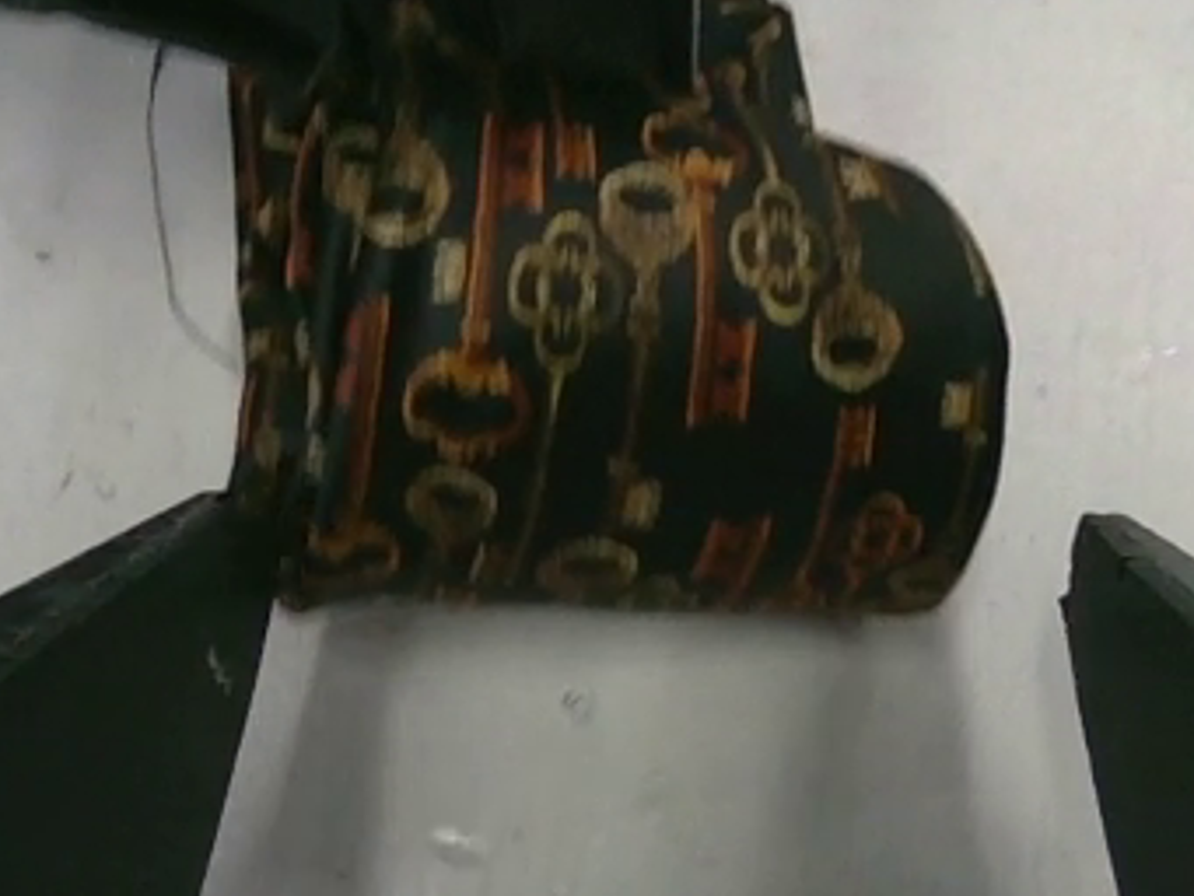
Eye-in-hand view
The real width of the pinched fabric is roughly 5.4 cm.
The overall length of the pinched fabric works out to 7.5 cm.
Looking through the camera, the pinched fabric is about 14.5 cm away.
